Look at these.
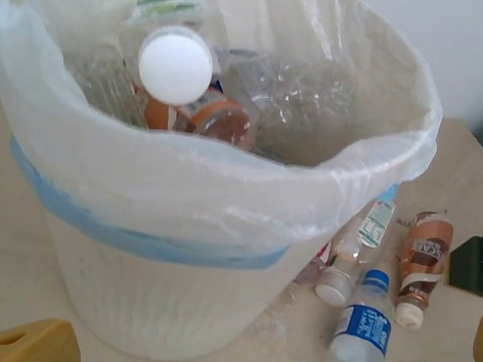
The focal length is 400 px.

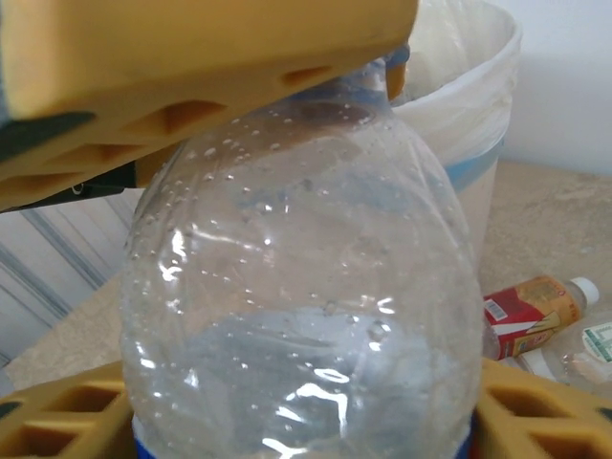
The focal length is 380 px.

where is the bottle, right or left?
right

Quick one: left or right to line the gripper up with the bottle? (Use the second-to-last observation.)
right

